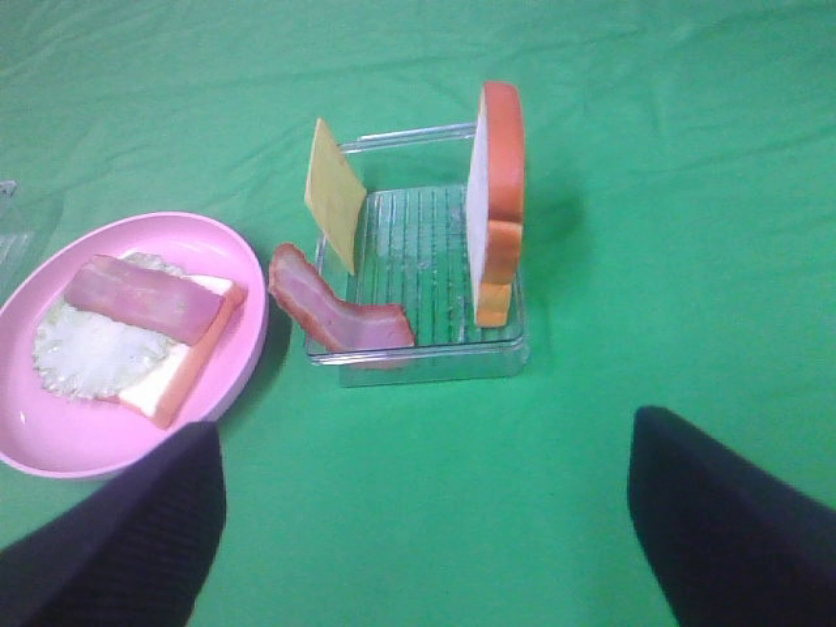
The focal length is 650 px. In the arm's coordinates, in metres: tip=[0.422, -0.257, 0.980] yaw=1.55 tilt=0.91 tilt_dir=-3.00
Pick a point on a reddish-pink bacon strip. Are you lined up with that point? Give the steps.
Reddish-pink bacon strip: pixel (149, 299)
Going straight down, the gripper lands at: (505, 600)
Gap right in the picture ≈ -0.224 m
Gap up in the picture ≈ 0.187 m
Picture right, in the arm's axes = (cos(yaw), sin(yaw)) = (cos(1.55), sin(1.55)) = (0.021, 1.000)
Picture up, in the arm's axes = (-sin(yaw), cos(yaw)) = (-1.000, 0.021)
Move = gap right * picture right + gap up * picture up = -0.224 * (0.021, 1.000) + 0.187 * (-1.000, 0.021) = (-0.192, -0.220) m
Target = tip + move = (0.422, -0.257) + (-0.192, -0.220) = (0.230, -0.477) m
Length of the move = sqrt((-0.192)^2 + (-0.220)^2) = 0.292 m
Lined up (within 0.02 m)? 0.292 >= 0.02, so no
